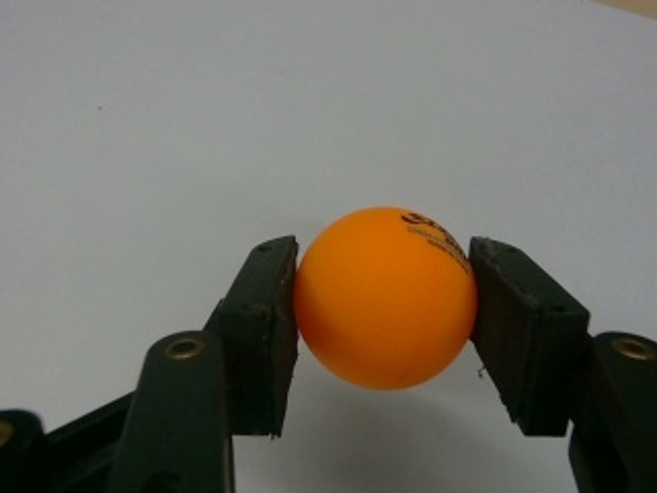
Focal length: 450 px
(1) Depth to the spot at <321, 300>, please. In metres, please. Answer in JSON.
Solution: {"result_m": 0.082}
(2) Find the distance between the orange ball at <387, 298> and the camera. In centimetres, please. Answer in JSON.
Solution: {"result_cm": 7.7}
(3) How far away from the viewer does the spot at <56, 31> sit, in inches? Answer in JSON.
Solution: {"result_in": 9.3}
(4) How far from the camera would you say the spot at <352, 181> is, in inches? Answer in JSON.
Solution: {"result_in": 7.5}
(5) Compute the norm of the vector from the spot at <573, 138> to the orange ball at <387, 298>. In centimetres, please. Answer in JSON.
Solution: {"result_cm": 17.9}
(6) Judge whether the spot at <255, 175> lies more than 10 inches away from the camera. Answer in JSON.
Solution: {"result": false}
